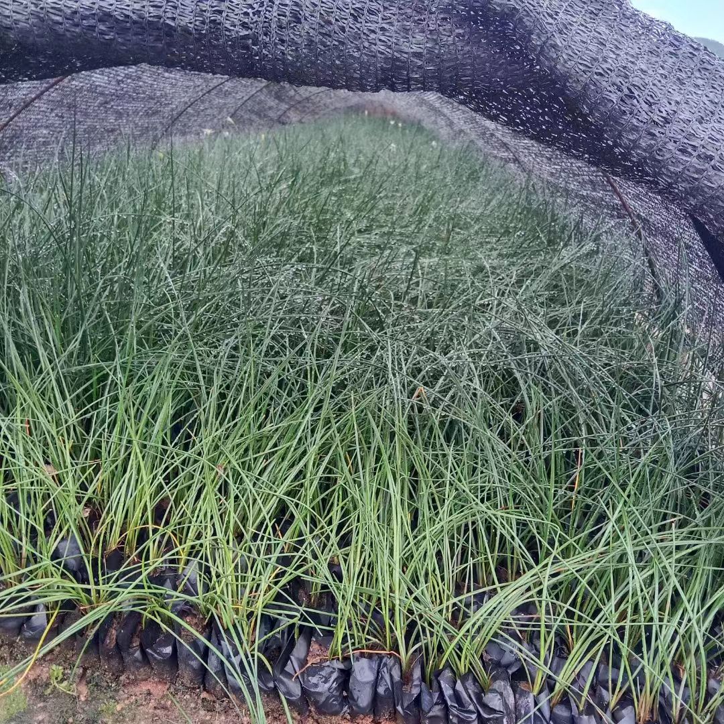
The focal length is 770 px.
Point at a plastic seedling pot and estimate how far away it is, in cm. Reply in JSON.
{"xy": [293, 670], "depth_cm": 108.8}
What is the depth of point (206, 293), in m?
1.471
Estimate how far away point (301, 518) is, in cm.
118.2
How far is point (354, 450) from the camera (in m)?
1.357
